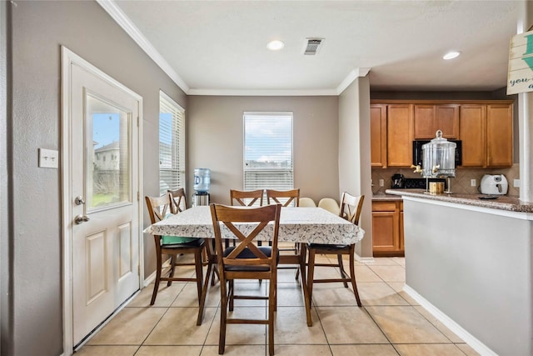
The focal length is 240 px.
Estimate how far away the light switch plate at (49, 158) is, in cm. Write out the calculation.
Edges: (38, 158), (58, 158)
Actual span ≈ 12.7 cm
Span in the image = 58 - 38 = 20 px
Depth = focal length × actual span / span in the image = 240 × 12.7 / 20 = 152.4 cm
